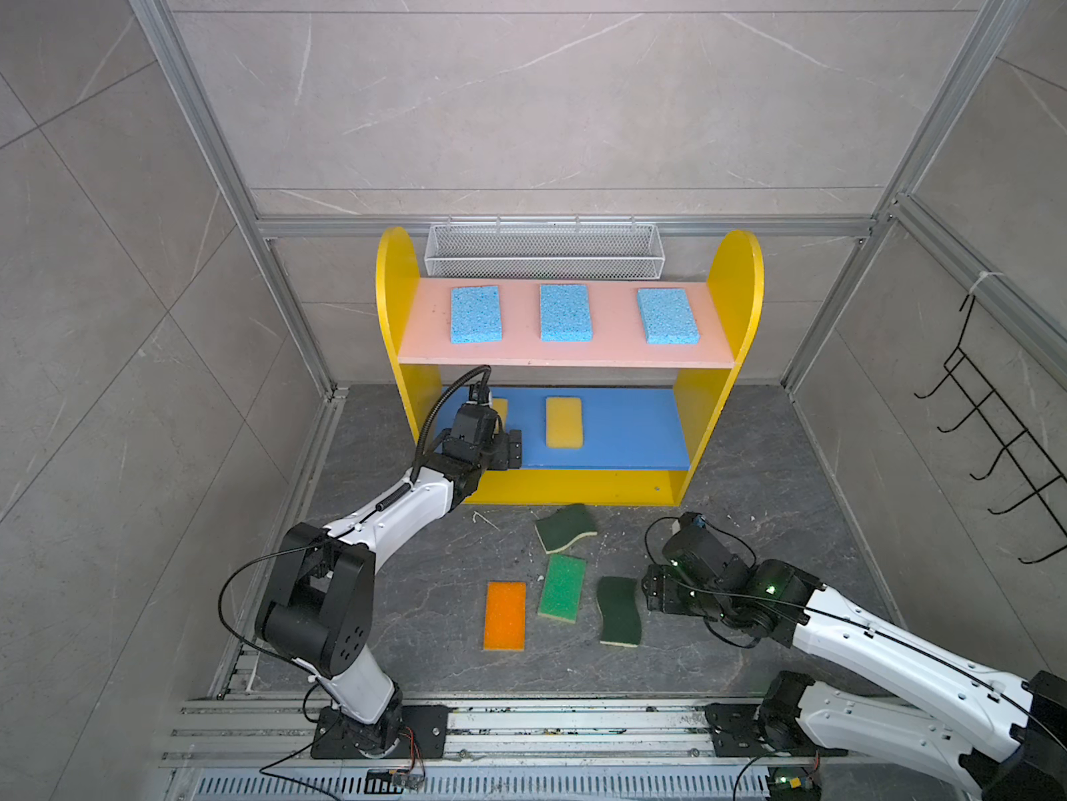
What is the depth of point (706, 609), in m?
0.63
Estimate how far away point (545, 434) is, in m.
0.92
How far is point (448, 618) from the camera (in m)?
0.87
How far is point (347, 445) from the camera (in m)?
1.11
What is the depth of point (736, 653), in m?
0.83
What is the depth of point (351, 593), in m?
0.45
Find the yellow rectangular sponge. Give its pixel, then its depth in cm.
(564, 418), 94.9 cm
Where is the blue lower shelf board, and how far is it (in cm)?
(623, 428), 94.7 cm
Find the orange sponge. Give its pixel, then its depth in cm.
(505, 605), 86.2 cm
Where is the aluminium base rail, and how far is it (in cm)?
(608, 752), 74.2 cm
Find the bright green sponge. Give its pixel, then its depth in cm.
(560, 596), 87.1 cm
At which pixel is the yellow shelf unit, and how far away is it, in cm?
(612, 396), 99.0 cm
